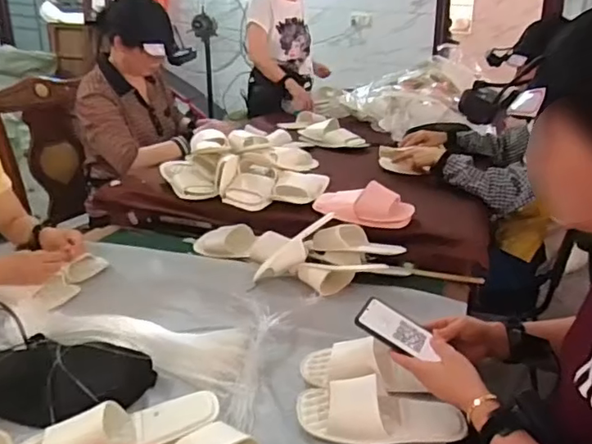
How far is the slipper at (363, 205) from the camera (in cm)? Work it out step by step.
Opposite edges: (317, 198), (412, 218)
True span across the view ≈ 22.7 cm
Span in pixels = √((412 - 317)² + (218 - 198)²) = 97 px
Focal length ≈ 550 px
Depth = focal length × true span / span in pixels = 550 × 22.7 / 97 = 128.7 cm
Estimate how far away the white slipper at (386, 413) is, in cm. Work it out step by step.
Opposite edges: (296, 411), (461, 412)
True span across the view ≈ 24.8 cm
Span in pixels = √((461 - 296)² + (412 - 411)²) = 165 px
Depth = focal length × true span / span in pixels = 550 × 24.8 / 165 = 82.7 cm
